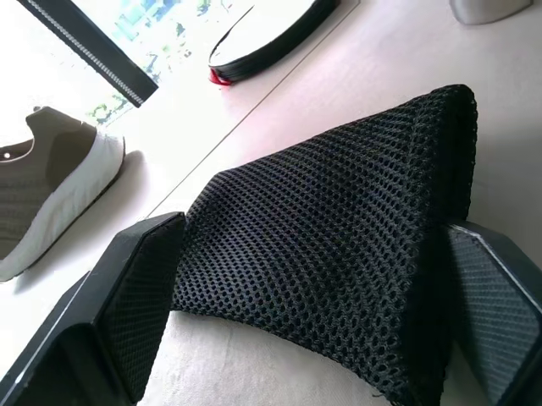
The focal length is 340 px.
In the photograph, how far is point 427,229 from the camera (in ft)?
0.29

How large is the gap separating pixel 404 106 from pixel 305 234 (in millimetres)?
58

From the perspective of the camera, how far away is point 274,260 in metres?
0.12

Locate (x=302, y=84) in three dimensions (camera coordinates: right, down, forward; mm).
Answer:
(22, -92, 252)

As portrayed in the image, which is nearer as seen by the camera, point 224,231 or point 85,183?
point 224,231

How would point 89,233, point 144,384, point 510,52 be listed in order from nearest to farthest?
point 144,384 → point 510,52 → point 89,233

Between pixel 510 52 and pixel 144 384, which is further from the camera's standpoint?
pixel 510 52

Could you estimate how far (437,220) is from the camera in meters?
0.09

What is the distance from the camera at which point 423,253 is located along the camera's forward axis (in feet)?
0.28

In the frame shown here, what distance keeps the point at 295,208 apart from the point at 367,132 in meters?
0.04

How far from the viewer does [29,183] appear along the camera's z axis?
14.67 inches

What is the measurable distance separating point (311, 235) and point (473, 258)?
5.6 cm

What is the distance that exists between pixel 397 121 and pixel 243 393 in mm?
113

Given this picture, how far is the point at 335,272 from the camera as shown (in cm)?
10.4

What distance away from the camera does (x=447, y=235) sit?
3.34 inches

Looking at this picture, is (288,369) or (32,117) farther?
(32,117)

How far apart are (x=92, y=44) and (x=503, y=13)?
772mm

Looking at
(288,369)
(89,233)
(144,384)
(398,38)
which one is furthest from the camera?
(89,233)

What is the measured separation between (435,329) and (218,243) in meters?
0.10

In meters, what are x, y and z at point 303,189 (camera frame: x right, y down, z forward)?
(0.012, -0.007, 0.140)

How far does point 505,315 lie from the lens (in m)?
0.06

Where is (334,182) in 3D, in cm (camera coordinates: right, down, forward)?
(2.3, -0.9, 12.9)

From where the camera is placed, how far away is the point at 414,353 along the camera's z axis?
0.08 metres
